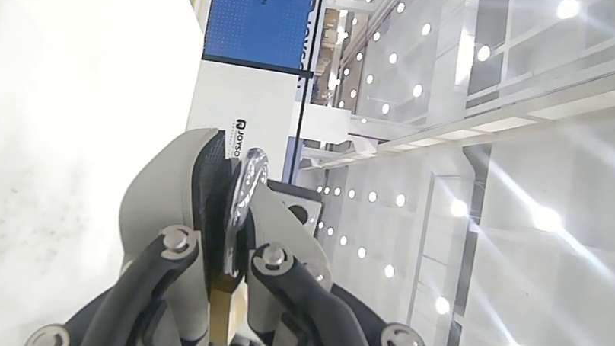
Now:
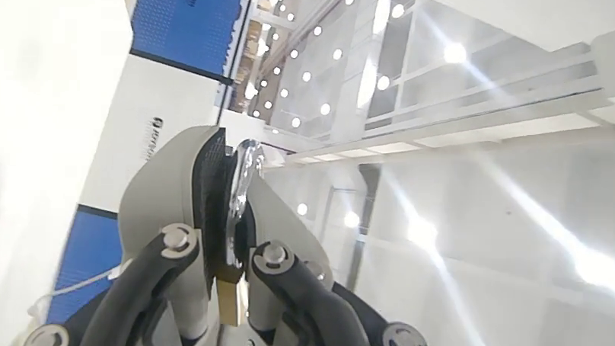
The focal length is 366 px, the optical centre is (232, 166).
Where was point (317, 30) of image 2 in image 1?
[400, 6]
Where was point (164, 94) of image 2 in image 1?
[242, 96]
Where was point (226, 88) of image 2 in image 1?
[306, 81]
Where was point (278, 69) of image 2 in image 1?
[360, 55]
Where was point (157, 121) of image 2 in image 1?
[241, 123]
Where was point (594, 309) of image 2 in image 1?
out of view
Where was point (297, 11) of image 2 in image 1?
out of view
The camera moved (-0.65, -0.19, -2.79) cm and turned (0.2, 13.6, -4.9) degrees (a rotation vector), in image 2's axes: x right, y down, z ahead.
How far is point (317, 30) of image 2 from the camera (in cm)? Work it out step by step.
In image 1: (400, 6)
Lens distortion: small
Corrected for the turn = (400, 6) rotated by (-0.2, -13.6, 4.9) degrees = (315, 30)
Parallax in x = 315 − 317 = -2 px, too small to triangulate
Estimated depth ≈ 754.3 cm
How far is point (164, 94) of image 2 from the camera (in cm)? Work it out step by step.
In image 1: (242, 96)
Lens distortion: small
Corrected for the turn = (242, 96) rotated by (-0.2, -13.6, 4.9) degrees = (160, 93)
Parallax in x = 160 − 164 = -4 px, too small to triangulate
Estimated depth ≈ 337.4 cm
